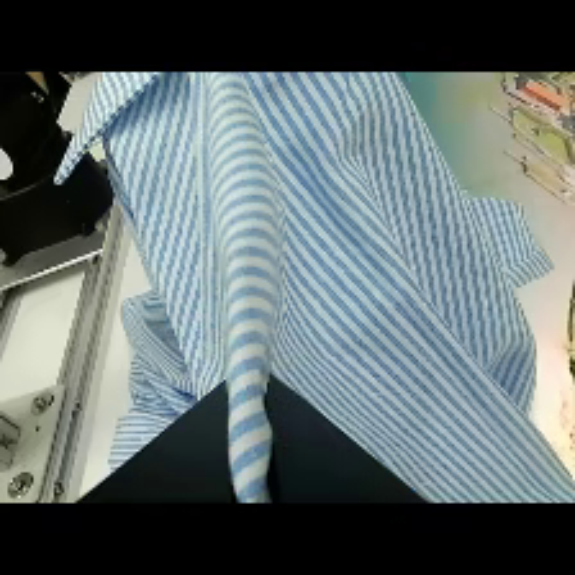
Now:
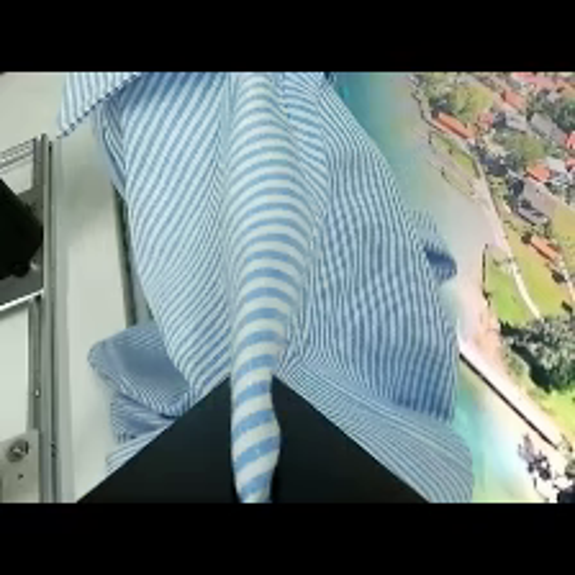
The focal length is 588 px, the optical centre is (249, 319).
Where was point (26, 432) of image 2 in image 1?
[55, 386]
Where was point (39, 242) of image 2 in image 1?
[108, 205]
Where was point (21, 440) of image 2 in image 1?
[48, 393]
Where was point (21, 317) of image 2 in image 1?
[79, 276]
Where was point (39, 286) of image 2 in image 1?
[99, 246]
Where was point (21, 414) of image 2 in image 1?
[57, 369]
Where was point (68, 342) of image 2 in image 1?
[114, 303]
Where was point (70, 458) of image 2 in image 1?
[90, 417]
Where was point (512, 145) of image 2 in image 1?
out of view
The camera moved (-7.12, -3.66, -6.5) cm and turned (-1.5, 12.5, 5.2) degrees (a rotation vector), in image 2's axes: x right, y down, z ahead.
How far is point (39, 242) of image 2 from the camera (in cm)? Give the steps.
Same point in image 1: (108, 205)
Lens distortion: small
Corrected for the turn = (108, 205) rotated by (1.5, -12.5, -5.2) degrees = (-50, 199)
Parallax in x = -50 - 39 = -89 px
Pixels from centre = -50 - 249 = -299 px
Depth = (focal length * move right - pixels from centre * move ahead) / parallax = (588 * (-7.12) - (-299) * (-6.5)) / (-89) = (-4186.56 - 1943.5) / (-89) = -6130.06 / (-89) = 68.9 cm
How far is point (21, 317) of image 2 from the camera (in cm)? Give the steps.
Same point in image 1: (79, 276)
Lens distortion: small
Corrected for the turn = (79, 276) rotated by (1.5, -12.5, -5.2) degrees = (-77, 279)
Parallax in x = -77 - 21 = -98 px
Pixels from centre = -77 - 249 = -326 px
Depth = (focal length * move right - pixels from centre * move ahead) / parallax = (588 * (-7.12) - (-326) * (-6.5)) / (-98) = (-4186.56 - 2119) / (-98) = -6305.56 / (-98) = 64.3 cm
